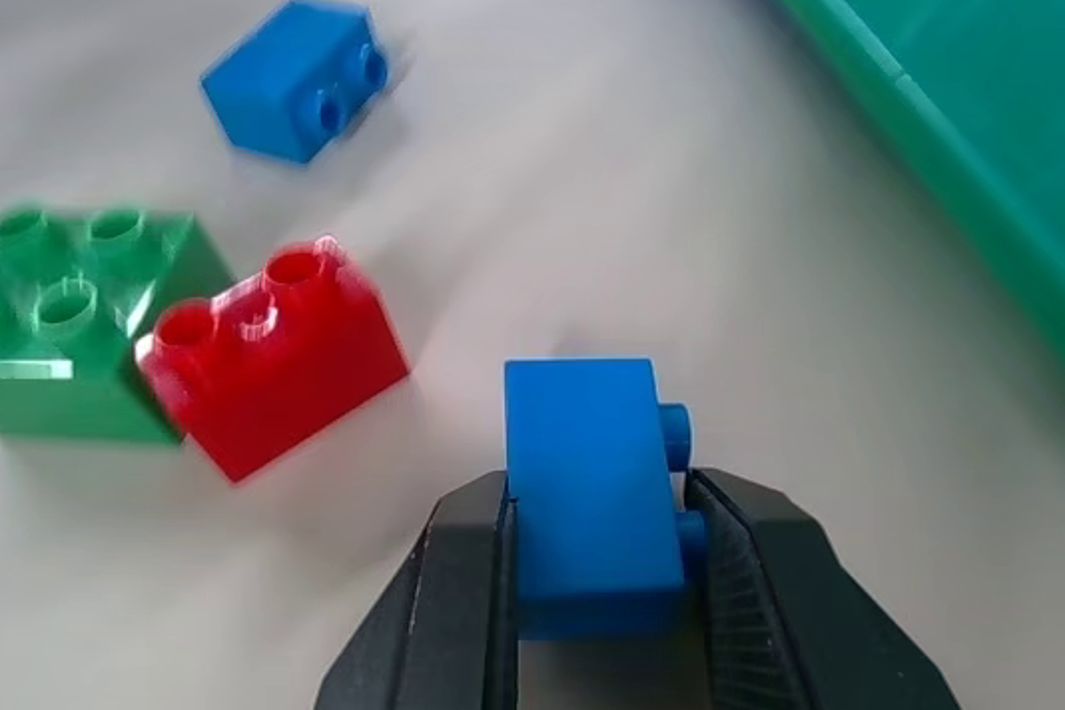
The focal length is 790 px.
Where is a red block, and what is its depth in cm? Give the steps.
Pixel: (276, 355)
Opposite edges: (170, 418), (372, 289)
Apparent size = sqrt((372 - 170)^2 + (418 - 289)^2) = 240 px
True size: about 3.2 cm
Distance = focal length * true size / apparent size = 790 * 3.2 / 240 = 10.5 cm
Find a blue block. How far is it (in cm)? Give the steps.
Pixel: (587, 489)
Opposite edges: (583, 360), (605, 632)
Apparent size = sqrt((605 - 583)^2 + (632 - 360)^2) = 273 px
True size: about 3.4 cm
Distance = focal length * true size / apparent size = 790 * 3.4 / 273 = 9.8 cm
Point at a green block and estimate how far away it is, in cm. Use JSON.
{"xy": [58, 318], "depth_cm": 11.0}
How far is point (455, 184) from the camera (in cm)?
14.9
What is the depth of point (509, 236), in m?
0.140
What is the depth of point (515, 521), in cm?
8.8
